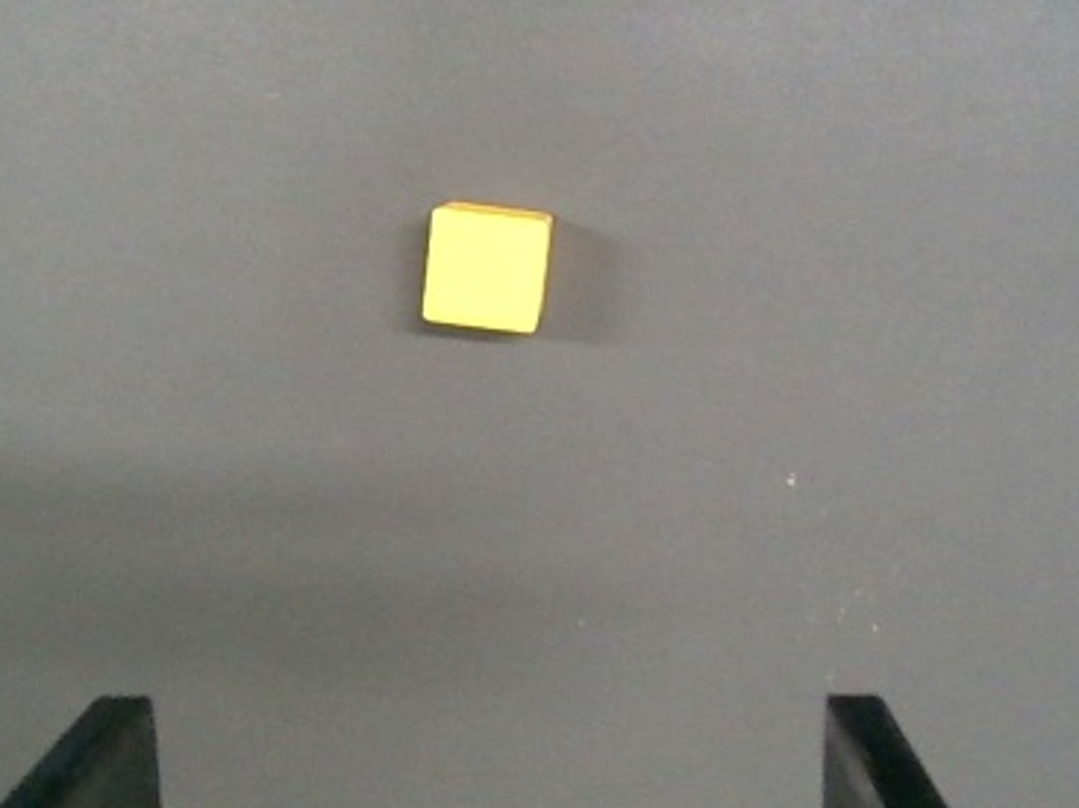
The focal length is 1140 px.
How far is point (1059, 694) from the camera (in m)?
0.57
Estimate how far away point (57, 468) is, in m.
0.57
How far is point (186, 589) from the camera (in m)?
0.58
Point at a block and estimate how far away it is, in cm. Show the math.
Location: (486, 271)
Edge pixels: (480, 327), (493, 207)
Apparent size = sqrt((493 - 480)**2 + (327 - 207)**2) = 121 px
True size ~ 5.3 cm
Distance from the camera = focal length * true size / apparent size = 1140 * 5.3 / 121 = 49.9 cm
